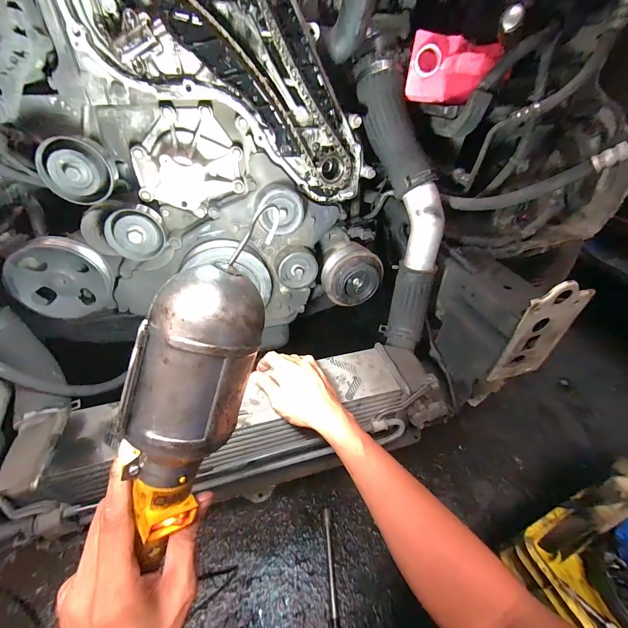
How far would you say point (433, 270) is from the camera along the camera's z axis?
0.533 meters

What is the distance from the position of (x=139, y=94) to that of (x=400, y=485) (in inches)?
23.39

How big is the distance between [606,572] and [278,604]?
76.9 centimetres

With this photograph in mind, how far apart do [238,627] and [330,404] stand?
61.3 centimetres

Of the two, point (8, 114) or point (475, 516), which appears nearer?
point (8, 114)

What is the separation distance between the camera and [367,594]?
26.70 inches

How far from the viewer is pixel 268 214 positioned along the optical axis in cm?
45.7

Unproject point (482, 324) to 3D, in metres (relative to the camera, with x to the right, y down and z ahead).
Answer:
(0.295, 0.019, 0.519)

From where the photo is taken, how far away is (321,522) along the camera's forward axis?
76.6cm

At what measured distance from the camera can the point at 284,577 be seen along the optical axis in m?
0.688

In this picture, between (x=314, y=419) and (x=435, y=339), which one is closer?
(x=314, y=419)

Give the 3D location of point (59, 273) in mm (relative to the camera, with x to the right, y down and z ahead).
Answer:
(-375, -60, 435)

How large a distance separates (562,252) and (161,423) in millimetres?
902

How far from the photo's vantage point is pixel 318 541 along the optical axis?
73.8cm

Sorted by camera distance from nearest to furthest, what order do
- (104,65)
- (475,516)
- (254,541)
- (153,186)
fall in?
(104,65) → (153,186) → (254,541) → (475,516)

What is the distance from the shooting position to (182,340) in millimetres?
173

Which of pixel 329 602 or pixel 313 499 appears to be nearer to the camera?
pixel 329 602

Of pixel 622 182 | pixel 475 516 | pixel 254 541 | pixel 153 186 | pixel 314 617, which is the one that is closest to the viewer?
pixel 153 186

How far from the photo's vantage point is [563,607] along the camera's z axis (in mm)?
532

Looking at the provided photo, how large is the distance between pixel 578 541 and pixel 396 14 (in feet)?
3.882

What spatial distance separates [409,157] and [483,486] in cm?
93.3

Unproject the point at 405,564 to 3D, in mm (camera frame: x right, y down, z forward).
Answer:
(98, 268, 317)

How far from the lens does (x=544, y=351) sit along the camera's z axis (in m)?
0.509
